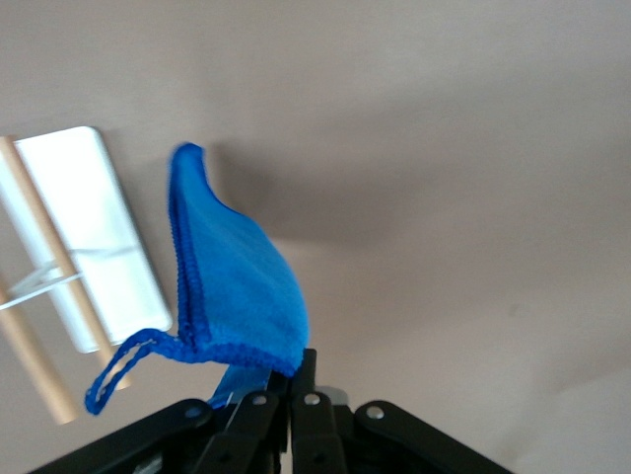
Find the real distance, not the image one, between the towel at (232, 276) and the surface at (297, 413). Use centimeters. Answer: 5.7cm
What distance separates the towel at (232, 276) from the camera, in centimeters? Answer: 14.6cm
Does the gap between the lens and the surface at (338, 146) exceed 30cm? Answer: yes
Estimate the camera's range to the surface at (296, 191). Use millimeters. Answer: 440mm
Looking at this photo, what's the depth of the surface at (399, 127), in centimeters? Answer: 43.9cm
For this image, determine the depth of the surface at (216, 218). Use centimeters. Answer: 18.3cm
